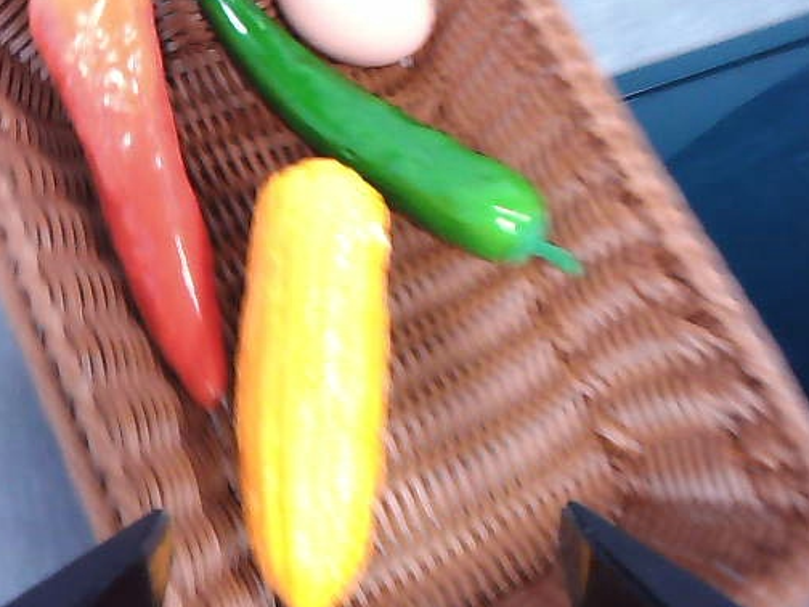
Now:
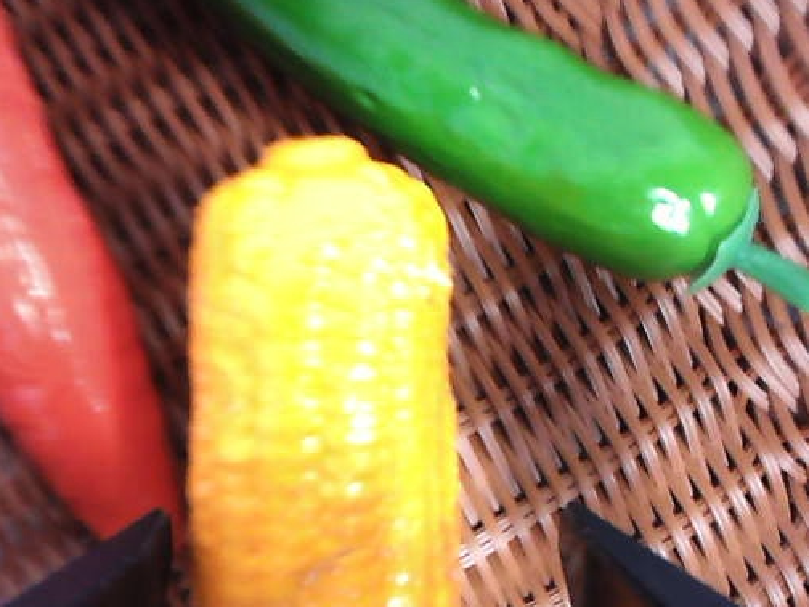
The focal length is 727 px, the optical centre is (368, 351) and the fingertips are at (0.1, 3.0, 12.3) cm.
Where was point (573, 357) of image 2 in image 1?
[459, 316]
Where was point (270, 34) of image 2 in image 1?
[299, 118]
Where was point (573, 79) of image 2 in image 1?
[454, 152]
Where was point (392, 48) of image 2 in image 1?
[362, 130]
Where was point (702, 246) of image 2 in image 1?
[520, 240]
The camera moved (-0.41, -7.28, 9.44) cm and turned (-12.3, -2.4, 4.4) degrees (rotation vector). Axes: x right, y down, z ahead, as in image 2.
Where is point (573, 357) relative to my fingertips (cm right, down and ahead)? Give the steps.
Match in image 1: (459, 316)
Lens distortion: small
Without the rotation = (459, 316) rotated by (12.3, 2.4, -4.4) degrees = (485, 146)
Disparity in y = 146 − 357 = -211 px
Pixels from centre = 146 − 351 = -205 px
Depth = (focal length × move down − pixels from centre × move ahead) / disparity = (727 × (-7.28) − (-205) × 9.44) / (-211) = (-5292.56 − (-1935.2)) / (-211) = -3357.36 / (-211) = 15.9 cm
Right of the camera = (x − centre x) × depth / focal length = (573 − 368) × 15.9 / 727 = 4.5 cm
Down from the camera = (y − centre y) × depth / focal length = (357 − 351) × 15.9 / 727 = 0.1 cm
Offset = (right, down, depth) − fingertips = (4.5, 0.1, 15.9) − (0.1, 3.0, 12.3) = (4.4, -2.9, 3.6) cm
Between the fingers? no
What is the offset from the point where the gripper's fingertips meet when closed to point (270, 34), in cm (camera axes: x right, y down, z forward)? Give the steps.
Match in image 1: (299, 118)
Lens distortion: small
Without the rotation = (299, 118) rotated by (12.3, 2.4, -4.4) degrees = (299, -63)
Disparity in y = -63 − 34 = -97 px
Pixels from centre = -63 − 351 = -414 px
Depth = (focal length × move down − pixels from centre × move ahead) / disparity = (727 × (-7.28) − (-414) × 9.44) / (-97) = (-5292.56 − (-3908.16)) / (-97) = -1384.4 / (-97) = 14.3 cm
Right of the camera = (x − centre x) × depth / focal length = (270 − 368) × 14.3 / 727 = -1.9 cm
Down from the camera = (y − centre y) × depth / focal length = (34 − 351) × 14.3 / 727 = -6.2 cm
Offset = (right, down, depth) − fingertips = (-1.9, -6.2, 14.3) − (0.1, 3.0, 12.3) = (-2.0, -9.2, 2.0) cm
Between the fingers? no
